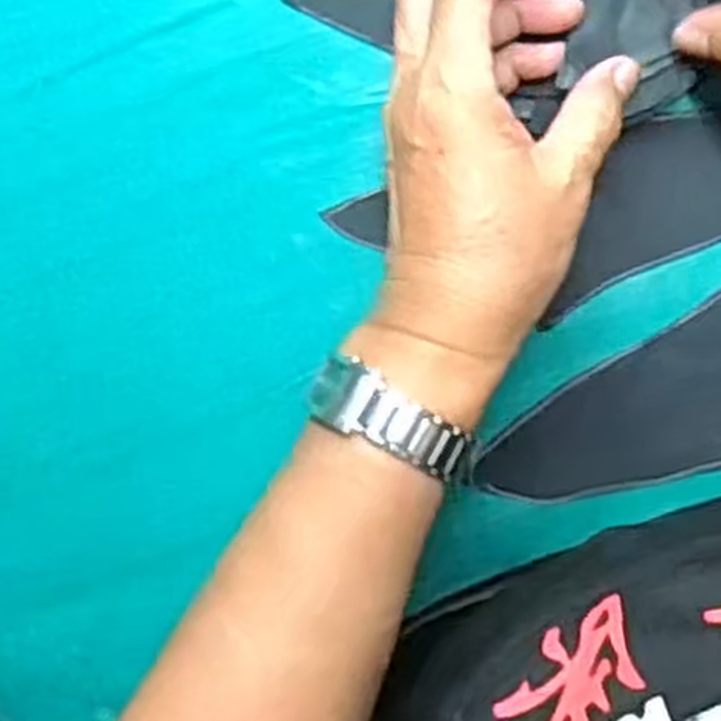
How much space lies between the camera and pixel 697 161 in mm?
415

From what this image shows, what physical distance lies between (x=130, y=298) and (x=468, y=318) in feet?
0.60

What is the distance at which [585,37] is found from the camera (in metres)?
0.37

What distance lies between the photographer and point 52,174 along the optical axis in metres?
0.45

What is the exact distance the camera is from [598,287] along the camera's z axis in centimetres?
43.4

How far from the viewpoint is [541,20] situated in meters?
0.37

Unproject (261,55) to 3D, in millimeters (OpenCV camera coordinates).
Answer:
(-38, -119, 423)

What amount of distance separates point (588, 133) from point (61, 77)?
215mm

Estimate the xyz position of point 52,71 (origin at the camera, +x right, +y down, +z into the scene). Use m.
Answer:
(-0.122, -0.116, 0.437)

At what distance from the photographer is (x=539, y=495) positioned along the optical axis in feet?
1.47

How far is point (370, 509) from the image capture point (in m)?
0.33

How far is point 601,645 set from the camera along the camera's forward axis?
292 mm

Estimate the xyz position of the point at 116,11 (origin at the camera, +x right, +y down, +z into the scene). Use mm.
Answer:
(-95, -138, 427)

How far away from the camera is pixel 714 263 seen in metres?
0.42
